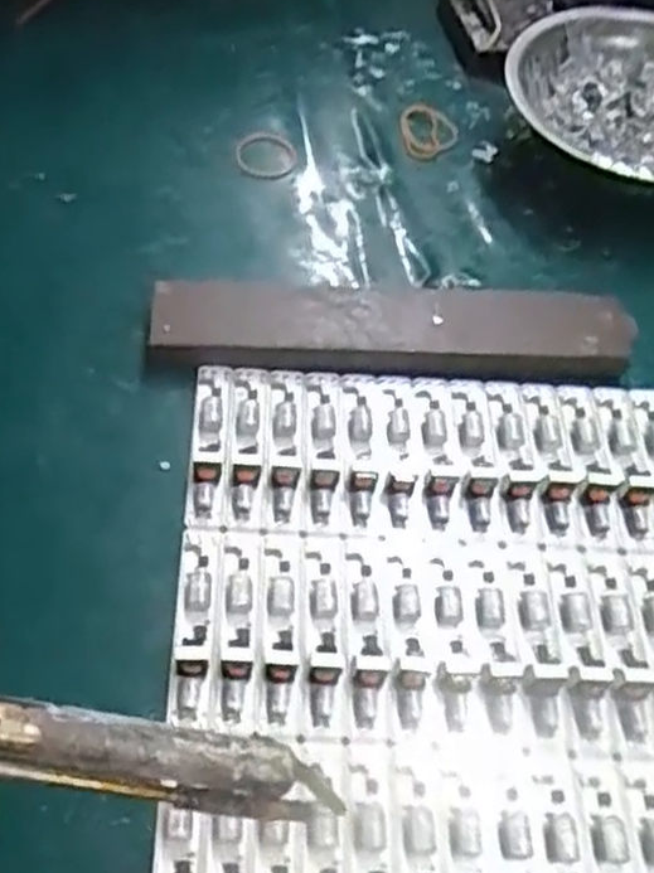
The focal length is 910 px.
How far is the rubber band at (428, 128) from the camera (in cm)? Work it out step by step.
Edge pixels: (399, 132), (458, 132)
Physical size ≈ 3.0 cm
Apparent size = 458 - 399 = 59 px
Depth = focal length × physical size / apparent size = 910 × 3.0 / 59 = 46.3 cm
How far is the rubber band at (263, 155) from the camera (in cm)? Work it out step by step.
Edge pixels: (235, 156), (298, 156)
Physical size ≈ 3.1 cm
Apparent size = 298 - 235 = 63 px
Depth = focal length × physical size / apparent size = 910 × 3.1 / 63 = 44.8 cm
